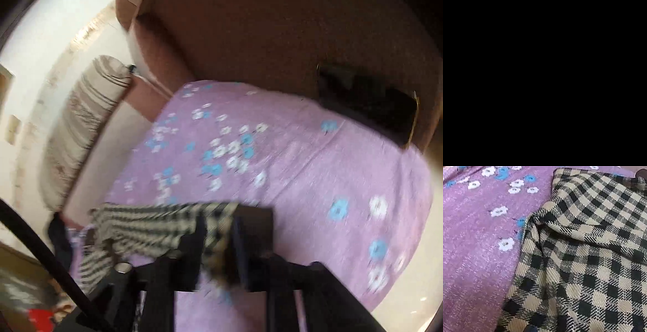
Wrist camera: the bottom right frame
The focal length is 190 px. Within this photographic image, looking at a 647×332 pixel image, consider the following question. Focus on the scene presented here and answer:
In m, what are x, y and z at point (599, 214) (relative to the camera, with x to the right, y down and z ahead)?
(0.070, -0.047, 0.244)

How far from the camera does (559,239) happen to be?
8.46 inches

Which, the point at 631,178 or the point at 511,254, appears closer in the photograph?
the point at 511,254

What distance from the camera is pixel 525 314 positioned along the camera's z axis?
6.23 inches

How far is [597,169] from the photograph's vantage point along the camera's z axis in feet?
1.306

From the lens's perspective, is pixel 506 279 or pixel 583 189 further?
pixel 583 189

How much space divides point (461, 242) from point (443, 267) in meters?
0.040

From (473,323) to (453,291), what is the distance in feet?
0.139

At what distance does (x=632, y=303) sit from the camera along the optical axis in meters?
0.163

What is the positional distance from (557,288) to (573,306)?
0.067 ft

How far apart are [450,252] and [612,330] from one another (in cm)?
19.9

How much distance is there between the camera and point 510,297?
0.171 meters

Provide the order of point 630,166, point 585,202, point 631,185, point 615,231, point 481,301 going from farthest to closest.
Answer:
1. point 630,166
2. point 631,185
3. point 585,202
4. point 615,231
5. point 481,301

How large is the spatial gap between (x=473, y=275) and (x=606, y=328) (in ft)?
0.473

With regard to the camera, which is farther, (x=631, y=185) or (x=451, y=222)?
(x=631, y=185)

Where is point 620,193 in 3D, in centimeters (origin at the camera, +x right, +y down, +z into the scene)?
(11.5, -9.2, 27.8)

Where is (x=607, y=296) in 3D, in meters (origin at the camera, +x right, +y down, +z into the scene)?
(0.058, 0.044, 0.169)

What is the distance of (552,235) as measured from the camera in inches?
8.53

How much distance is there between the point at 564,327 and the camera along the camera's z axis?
5.21 inches

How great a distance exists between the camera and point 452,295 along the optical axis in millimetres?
178

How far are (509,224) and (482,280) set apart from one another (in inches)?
3.48

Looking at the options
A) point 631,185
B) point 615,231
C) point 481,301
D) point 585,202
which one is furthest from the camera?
point 631,185

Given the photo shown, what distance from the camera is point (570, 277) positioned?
17.9 centimetres
